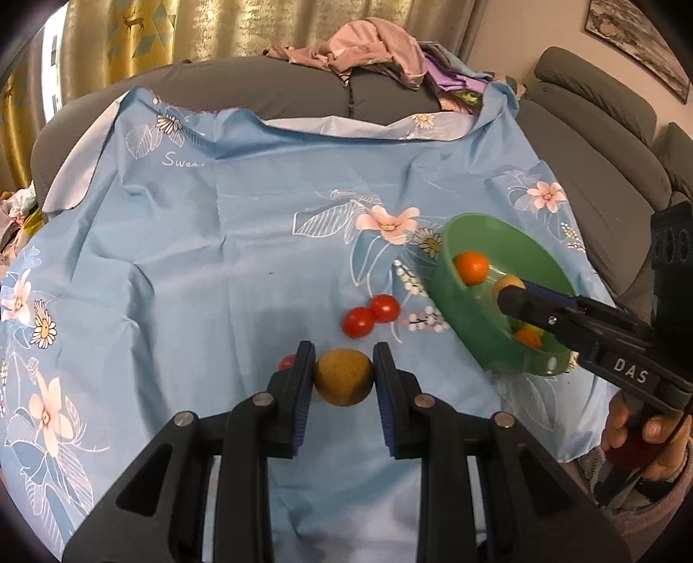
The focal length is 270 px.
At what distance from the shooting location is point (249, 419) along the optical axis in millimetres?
67

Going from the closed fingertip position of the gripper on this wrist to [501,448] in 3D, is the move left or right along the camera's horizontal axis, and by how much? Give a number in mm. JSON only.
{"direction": "right", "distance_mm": 42}

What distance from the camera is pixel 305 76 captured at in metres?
0.446

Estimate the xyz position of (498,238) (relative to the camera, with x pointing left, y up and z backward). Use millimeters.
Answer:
(-209, 62, -324)

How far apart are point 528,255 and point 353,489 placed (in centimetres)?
35.3

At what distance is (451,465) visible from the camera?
50 millimetres

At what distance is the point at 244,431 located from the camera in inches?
2.44

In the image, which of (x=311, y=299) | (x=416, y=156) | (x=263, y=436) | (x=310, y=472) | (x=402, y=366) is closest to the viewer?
(x=263, y=436)

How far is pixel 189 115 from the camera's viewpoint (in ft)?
1.067

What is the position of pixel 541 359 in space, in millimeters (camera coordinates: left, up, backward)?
(-166, -65, -176)

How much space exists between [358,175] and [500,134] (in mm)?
521

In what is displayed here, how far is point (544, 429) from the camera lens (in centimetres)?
20.2

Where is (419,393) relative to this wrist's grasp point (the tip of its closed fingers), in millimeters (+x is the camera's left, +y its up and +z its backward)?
(-25, -3, 46)

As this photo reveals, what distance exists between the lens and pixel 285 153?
1.562 ft

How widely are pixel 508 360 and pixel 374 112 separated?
591 mm

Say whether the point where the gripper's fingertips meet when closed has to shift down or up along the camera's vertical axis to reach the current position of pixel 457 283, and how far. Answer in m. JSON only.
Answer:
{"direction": "up", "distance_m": 0.035}

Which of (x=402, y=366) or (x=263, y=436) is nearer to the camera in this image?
(x=263, y=436)

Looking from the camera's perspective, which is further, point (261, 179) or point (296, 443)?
point (261, 179)

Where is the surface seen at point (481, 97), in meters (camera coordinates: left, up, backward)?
(-0.367, 0.508, -0.526)

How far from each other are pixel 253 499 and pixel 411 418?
52mm

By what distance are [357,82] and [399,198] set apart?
1.156 feet

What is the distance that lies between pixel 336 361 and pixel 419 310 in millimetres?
168

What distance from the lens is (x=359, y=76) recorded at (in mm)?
498

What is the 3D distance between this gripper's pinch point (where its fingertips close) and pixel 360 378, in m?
0.027

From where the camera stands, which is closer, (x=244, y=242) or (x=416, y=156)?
(x=244, y=242)

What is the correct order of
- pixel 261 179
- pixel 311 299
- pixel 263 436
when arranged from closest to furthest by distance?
pixel 263 436, pixel 311 299, pixel 261 179

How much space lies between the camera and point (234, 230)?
27.4cm
